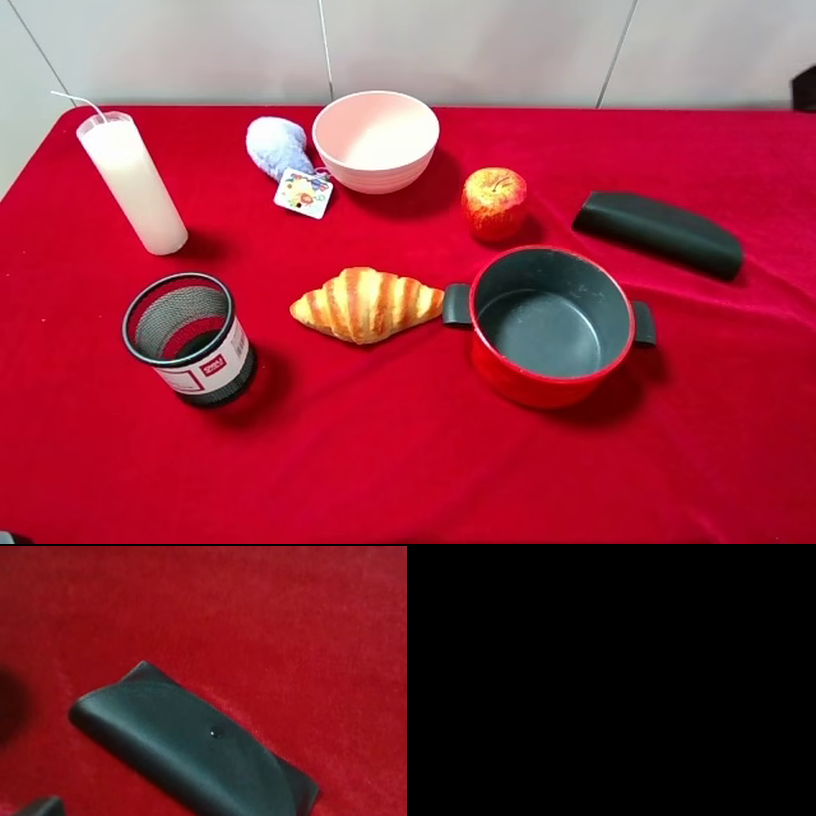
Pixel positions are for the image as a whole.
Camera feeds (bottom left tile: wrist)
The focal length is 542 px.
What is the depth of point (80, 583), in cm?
43.7
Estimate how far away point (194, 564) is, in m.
0.47
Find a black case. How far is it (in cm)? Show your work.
Position in the image: (200, 762)
Edge pixels: (173, 796), (230, 719)
Size in the image = √((230 − 173)² + (796 − 719)²) = 96 px
Real size ≈ 6.5 cm
Distance = focal length × real size / size in the image = 542 × 6.5 / 96 = 36.7 cm
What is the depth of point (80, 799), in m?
0.37
